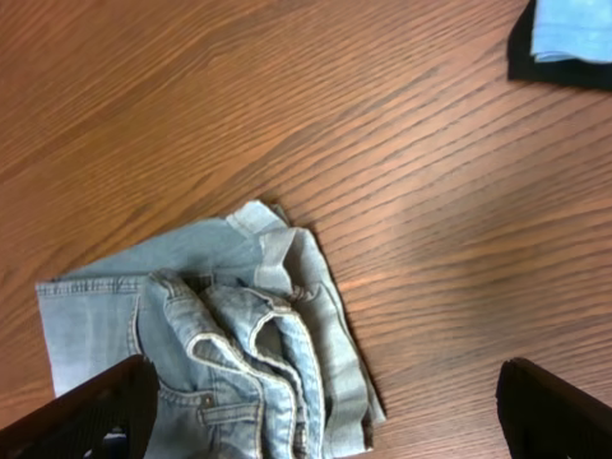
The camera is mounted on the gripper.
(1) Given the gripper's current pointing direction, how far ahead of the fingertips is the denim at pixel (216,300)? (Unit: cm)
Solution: 18.9 cm
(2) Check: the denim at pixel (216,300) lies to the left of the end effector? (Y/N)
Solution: Y
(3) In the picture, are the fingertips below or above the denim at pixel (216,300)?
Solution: Below
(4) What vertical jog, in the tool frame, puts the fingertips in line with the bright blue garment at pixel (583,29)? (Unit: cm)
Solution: 7.7 cm up
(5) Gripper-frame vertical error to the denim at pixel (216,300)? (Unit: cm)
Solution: 10.8 cm down
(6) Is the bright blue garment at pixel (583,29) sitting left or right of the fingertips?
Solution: Right
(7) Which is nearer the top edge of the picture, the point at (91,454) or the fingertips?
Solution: The fingertips
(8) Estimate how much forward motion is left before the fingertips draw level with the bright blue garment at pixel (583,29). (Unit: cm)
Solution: 18.2 cm
